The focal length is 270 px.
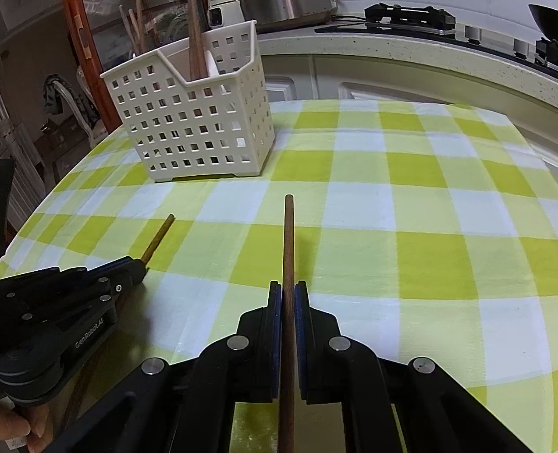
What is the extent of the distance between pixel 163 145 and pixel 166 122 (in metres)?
0.030

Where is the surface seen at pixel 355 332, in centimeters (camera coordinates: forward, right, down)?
(14.3, 4.4, 6.1)

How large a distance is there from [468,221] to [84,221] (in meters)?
0.413

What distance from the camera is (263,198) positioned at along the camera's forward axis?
0.242 meters

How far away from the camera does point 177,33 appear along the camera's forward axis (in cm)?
104.4

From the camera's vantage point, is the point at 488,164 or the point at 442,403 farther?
the point at 488,164

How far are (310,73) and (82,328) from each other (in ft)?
1.998

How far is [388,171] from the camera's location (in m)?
0.241

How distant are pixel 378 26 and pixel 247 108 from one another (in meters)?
0.564

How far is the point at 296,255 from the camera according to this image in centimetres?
19.1

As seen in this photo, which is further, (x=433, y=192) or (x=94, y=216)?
(x=94, y=216)

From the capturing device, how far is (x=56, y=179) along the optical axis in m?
2.592

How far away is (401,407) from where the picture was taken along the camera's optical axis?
60mm

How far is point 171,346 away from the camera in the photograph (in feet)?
0.504

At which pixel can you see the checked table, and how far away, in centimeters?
(438,206), 19.9 centimeters

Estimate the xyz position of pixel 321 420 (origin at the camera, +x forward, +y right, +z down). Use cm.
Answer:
(11.1, 2.1, 9.9)

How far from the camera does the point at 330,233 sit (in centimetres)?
20.0

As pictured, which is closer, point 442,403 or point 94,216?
point 442,403
